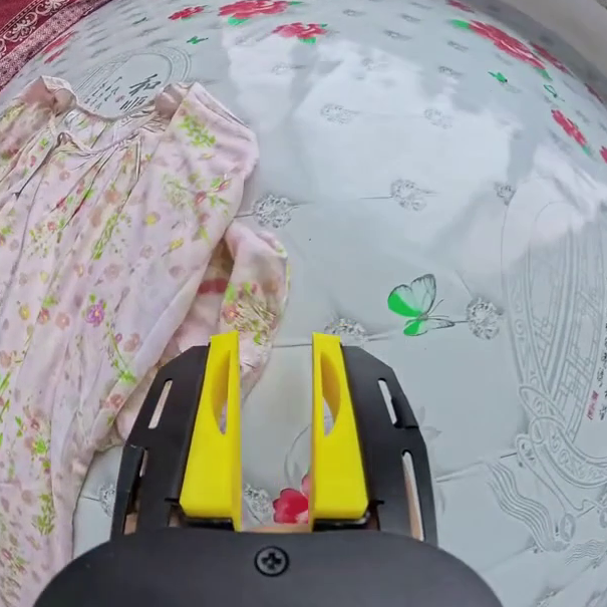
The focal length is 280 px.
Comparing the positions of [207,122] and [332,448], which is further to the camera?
[207,122]

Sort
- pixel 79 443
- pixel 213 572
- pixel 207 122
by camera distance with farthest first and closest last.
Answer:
1. pixel 207 122
2. pixel 79 443
3. pixel 213 572

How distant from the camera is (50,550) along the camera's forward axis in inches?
5.12

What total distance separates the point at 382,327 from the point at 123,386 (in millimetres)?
203

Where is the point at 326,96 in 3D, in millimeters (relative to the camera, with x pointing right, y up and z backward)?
(33, 231, -275)

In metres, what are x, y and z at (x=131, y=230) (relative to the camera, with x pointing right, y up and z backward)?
(-0.154, 0.072, -0.225)

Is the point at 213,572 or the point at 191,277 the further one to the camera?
the point at 191,277

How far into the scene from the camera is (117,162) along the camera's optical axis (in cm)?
25.4

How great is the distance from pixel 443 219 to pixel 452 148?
9.9 centimetres

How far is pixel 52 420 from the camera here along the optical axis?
6.79 inches

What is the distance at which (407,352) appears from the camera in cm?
19.7

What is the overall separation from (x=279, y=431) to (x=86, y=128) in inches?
17.78

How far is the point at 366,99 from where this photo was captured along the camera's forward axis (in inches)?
10.78

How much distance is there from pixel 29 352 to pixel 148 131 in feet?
0.903

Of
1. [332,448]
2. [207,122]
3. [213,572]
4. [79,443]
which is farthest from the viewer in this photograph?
[207,122]

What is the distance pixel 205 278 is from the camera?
0.212 metres

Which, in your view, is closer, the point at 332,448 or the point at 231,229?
the point at 332,448

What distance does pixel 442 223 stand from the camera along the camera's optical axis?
228mm

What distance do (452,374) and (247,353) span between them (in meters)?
0.153

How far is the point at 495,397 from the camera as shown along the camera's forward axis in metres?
0.189

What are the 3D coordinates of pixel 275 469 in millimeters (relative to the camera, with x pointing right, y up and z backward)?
(-17, -113, -172)

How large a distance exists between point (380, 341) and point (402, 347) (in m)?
0.017

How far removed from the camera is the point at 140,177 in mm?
244
